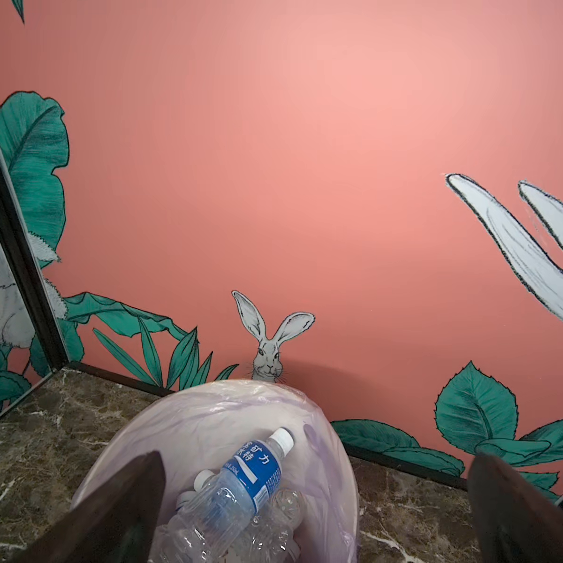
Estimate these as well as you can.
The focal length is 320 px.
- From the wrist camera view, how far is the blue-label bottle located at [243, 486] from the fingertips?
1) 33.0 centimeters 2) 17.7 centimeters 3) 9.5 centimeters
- 1
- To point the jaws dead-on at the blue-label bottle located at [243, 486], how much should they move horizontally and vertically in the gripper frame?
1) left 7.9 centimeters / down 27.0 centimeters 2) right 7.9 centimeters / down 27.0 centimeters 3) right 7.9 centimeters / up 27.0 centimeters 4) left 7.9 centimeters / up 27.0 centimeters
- 1
